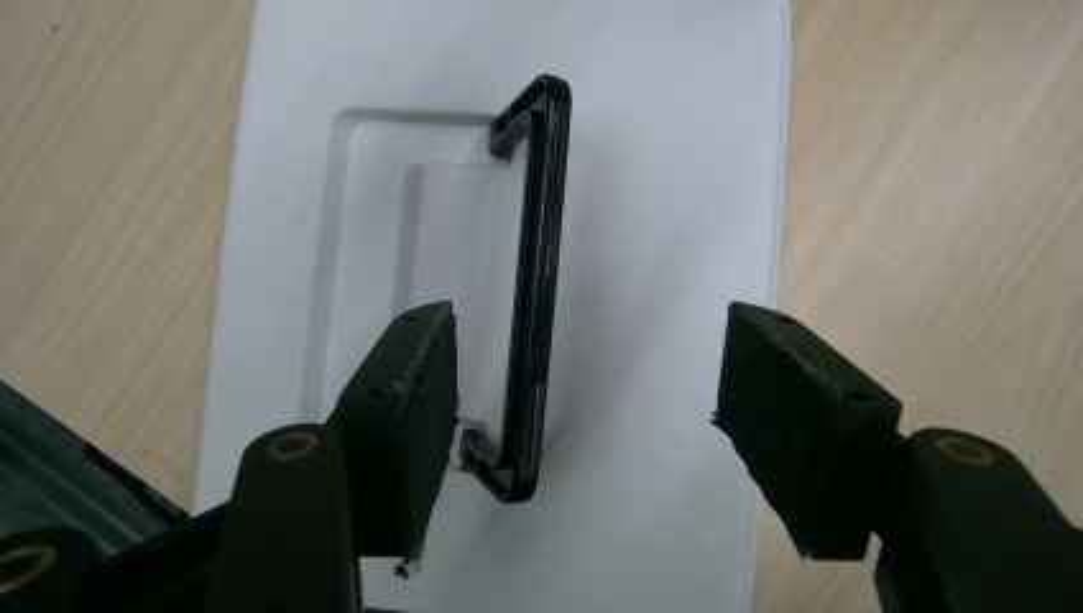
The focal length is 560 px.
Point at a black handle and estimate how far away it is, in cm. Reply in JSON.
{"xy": [537, 284], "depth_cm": 13.0}
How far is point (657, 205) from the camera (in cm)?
17.2
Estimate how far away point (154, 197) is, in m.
0.207
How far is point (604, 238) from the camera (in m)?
0.173
